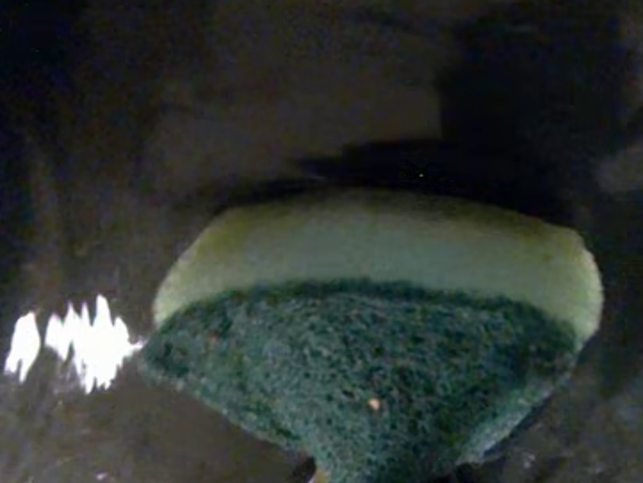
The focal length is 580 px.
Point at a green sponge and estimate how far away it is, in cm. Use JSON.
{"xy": [376, 316], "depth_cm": 7.0}
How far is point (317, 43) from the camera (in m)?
0.08
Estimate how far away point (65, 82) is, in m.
0.09
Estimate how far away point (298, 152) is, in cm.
8.6
